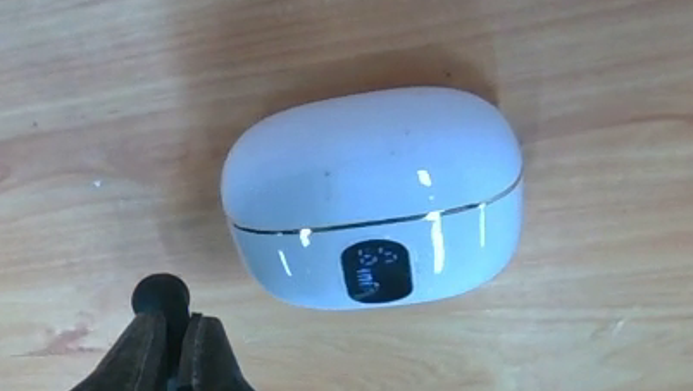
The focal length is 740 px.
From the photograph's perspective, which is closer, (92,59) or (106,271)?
(92,59)

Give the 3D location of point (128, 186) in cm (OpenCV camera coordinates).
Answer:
(-4.7, -0.2, 15.4)

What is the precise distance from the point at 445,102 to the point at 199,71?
4.4cm

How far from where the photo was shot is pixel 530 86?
0.142m

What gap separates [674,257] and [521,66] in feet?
0.210

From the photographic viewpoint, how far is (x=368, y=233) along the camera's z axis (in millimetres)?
132

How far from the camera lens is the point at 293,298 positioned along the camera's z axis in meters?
0.148

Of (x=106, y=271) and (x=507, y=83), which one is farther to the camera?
(x=106, y=271)

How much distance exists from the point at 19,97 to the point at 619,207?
0.402 ft

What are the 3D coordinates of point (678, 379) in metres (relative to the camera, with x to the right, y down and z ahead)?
(0.083, 0.048, 0.206)

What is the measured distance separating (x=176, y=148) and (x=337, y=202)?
0.039 meters

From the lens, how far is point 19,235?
163 mm

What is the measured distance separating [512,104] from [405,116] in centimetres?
2.7

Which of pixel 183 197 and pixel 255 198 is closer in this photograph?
pixel 255 198

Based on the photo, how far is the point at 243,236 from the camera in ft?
0.463

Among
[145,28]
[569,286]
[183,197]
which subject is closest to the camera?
[145,28]

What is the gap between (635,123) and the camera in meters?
0.149

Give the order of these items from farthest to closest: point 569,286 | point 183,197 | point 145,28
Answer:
point 569,286 > point 183,197 > point 145,28

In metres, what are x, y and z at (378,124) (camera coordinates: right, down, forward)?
(0.004, -0.011, 0.126)

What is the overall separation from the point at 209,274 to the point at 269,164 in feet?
0.175

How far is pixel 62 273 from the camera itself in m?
0.172

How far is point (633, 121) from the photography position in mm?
148

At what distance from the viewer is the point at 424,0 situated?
0.129m
